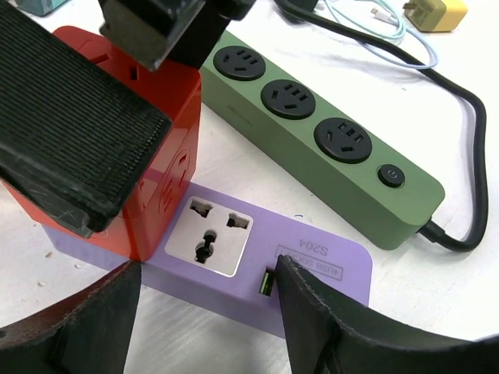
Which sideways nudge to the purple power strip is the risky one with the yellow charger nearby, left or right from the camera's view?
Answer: right
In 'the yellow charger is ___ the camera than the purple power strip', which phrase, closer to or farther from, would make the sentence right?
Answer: farther from
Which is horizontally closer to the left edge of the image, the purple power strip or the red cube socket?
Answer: the red cube socket
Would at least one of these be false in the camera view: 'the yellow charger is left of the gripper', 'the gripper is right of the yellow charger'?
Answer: yes
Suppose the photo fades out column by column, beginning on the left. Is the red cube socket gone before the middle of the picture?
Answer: yes
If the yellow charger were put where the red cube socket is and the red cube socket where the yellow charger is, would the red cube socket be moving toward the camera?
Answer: no
